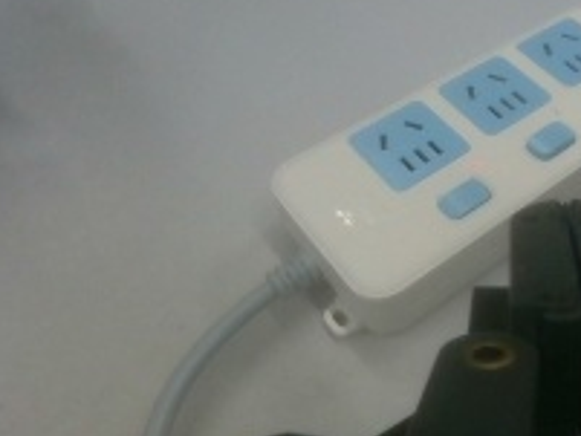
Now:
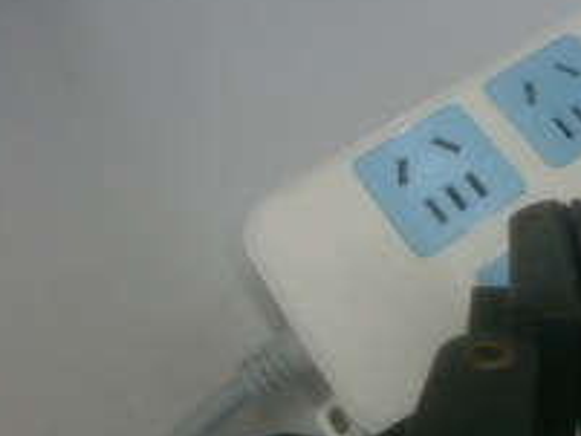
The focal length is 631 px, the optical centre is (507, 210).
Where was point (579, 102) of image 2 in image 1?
[505, 96]
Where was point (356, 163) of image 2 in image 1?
[351, 138]
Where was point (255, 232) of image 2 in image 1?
[281, 182]
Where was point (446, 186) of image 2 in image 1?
[414, 149]
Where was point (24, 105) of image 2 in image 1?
[95, 130]
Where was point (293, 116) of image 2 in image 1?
[299, 129]
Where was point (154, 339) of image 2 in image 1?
[199, 278]
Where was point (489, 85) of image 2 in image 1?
[442, 88]
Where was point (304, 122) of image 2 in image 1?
[308, 132]
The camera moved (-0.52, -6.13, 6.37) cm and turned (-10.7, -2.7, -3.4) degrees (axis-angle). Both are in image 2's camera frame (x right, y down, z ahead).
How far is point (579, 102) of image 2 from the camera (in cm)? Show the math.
Match in image 1: (505, 96)
Lens distortion: small
With the camera's turn undone = (505, 96) rotated by (10.7, 2.7, 3.4) degrees = (546, -31)
Shift in y = -31 - 102 = -133 px
Pixels from centre = -31 - 210 = -241 px
Depth = (focal length · move down - pixels from centre · move ahead) / shift = (631 · (-6.13) - (-241) · 6.37) / (-133) = (-3868.03 - (-1535.17)) / (-133) = -2332.86 / (-133) = 17.5 cm
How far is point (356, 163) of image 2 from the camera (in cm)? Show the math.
Match in image 1: (351, 138)
Lens distortion: small
With the camera's turn undone = (351, 138) rotated by (10.7, 2.7, 3.4) degrees = (385, 7)
Shift in y = 7 - 163 = -156 px
Pixels from centre = 7 - 210 = -203 px
Depth = (focal length · move down - pixels from centre · move ahead) / shift = (631 · (-6.13) - (-203) · 6.37) / (-156) = (-3868.03 - (-1293.11)) / (-156) = -2574.92 / (-156) = 16.5 cm
